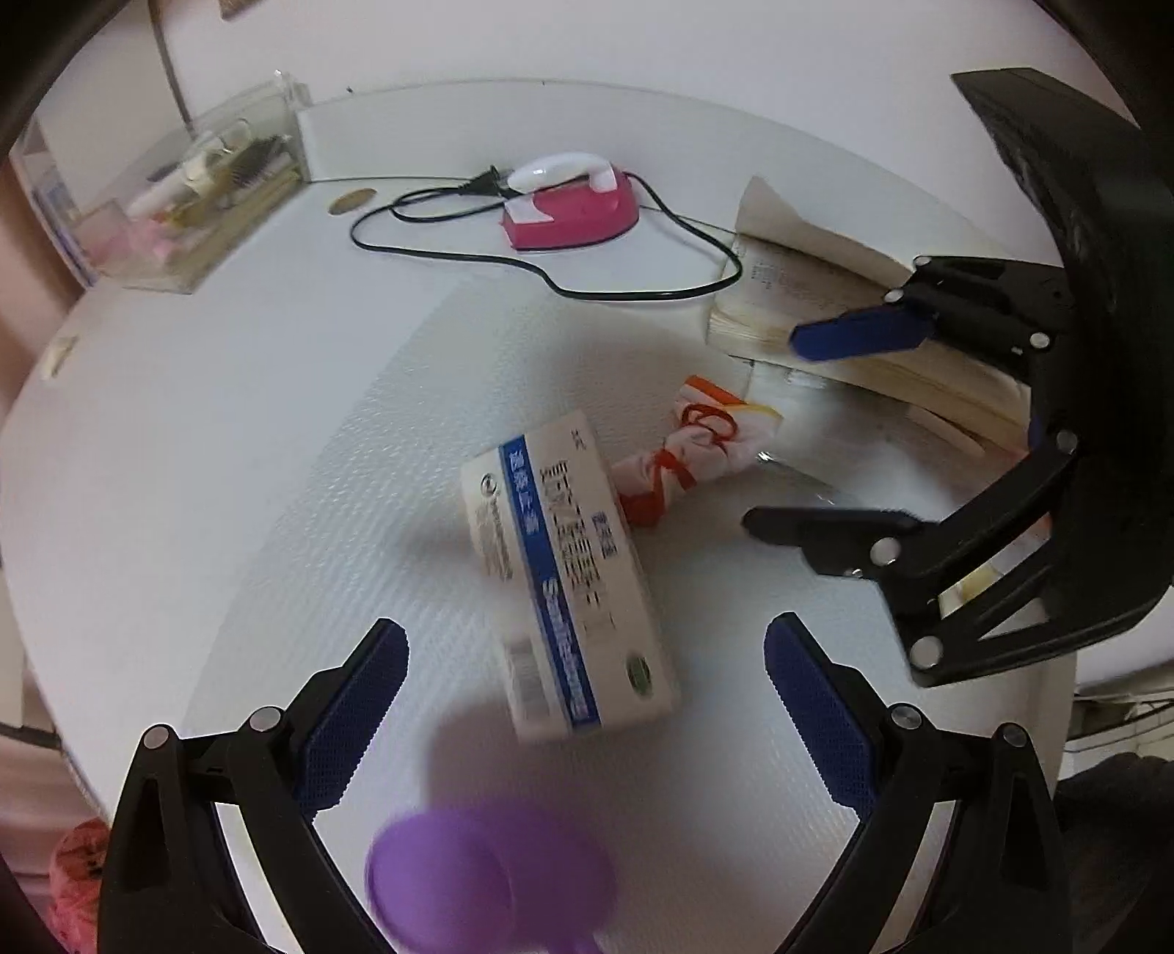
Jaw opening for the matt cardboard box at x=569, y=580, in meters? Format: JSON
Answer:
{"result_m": 0.05}
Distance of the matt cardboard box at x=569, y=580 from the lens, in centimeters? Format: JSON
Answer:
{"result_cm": 15}
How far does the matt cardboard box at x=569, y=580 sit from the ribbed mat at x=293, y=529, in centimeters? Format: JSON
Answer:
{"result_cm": 14}
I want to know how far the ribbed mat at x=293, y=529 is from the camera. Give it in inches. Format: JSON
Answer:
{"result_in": 7}
